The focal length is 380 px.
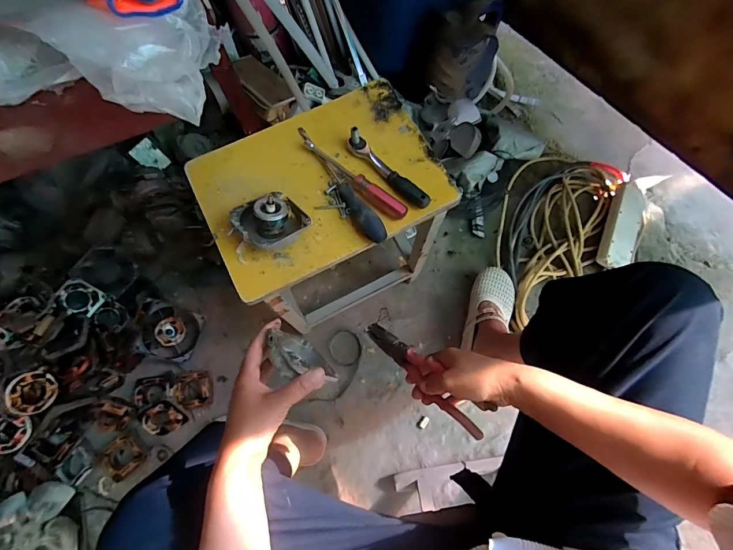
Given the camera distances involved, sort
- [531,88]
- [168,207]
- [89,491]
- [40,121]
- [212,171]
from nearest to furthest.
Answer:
[40,121] → [212,171] → [89,491] → [168,207] → [531,88]

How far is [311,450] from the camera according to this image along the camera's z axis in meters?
0.76

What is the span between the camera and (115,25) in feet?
0.94

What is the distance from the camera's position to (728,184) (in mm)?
833

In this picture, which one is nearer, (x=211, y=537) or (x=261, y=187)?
(x=211, y=537)

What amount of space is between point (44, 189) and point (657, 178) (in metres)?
1.59

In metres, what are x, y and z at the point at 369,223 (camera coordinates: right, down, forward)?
(0.004, -0.067, 0.503)

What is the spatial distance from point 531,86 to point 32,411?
148.5 cm

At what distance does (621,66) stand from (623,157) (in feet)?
1.03

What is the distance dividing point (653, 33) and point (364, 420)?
3.241 ft

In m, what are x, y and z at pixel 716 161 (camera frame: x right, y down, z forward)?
(0.750, -0.244, 0.823)

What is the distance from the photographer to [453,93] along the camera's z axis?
966 millimetres

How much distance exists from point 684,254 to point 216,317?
119.9 centimetres

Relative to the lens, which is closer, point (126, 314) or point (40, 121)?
point (40, 121)

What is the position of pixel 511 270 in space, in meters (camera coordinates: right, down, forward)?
(0.346, -0.010, 0.915)

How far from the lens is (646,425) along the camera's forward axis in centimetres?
35.0

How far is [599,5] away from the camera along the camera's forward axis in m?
0.82

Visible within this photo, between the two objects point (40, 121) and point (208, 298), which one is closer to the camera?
point (40, 121)

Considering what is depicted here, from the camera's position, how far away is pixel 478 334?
0.84 m

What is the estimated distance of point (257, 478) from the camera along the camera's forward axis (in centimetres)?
39.5

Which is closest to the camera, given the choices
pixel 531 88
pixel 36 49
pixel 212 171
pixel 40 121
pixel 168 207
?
pixel 36 49

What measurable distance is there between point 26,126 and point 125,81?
0.14 m

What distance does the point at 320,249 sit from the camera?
1.702 ft
